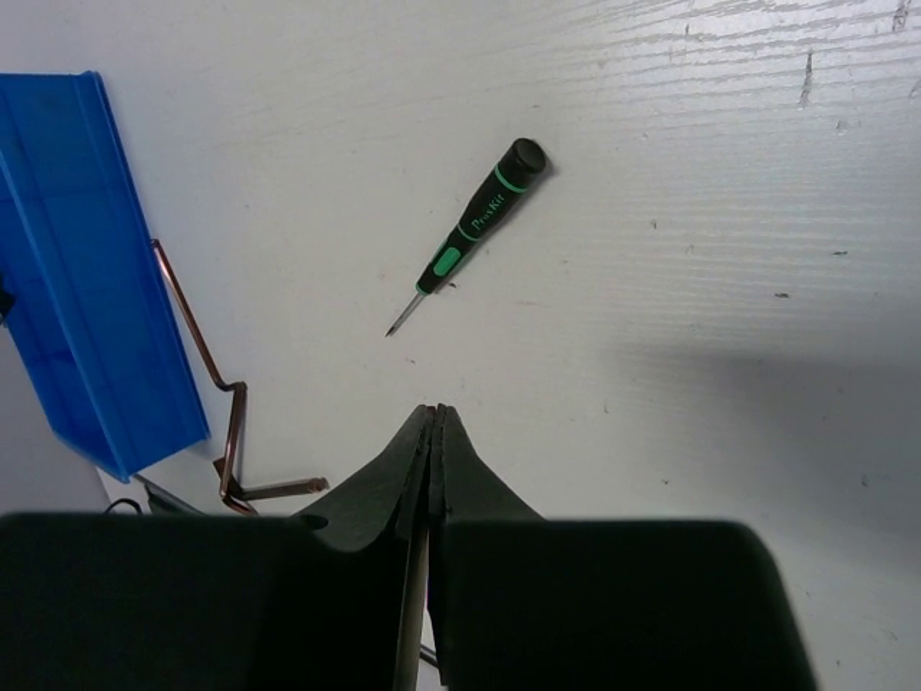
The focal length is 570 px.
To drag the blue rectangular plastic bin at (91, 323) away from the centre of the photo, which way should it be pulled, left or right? left
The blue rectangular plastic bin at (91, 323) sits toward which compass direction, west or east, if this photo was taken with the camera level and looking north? west
